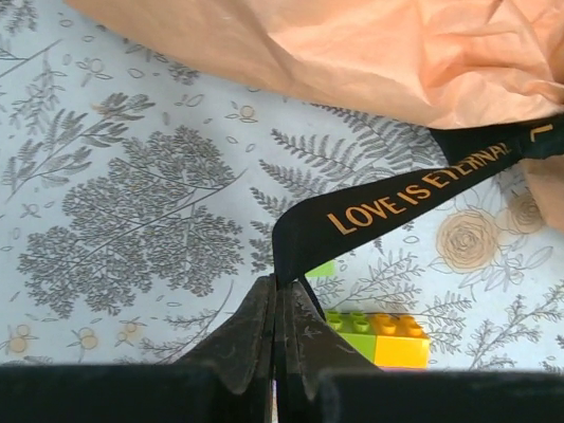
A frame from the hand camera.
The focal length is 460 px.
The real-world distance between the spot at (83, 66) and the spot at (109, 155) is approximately 5cm.
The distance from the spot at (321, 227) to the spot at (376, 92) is 8cm.
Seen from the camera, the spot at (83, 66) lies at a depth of 28cm.
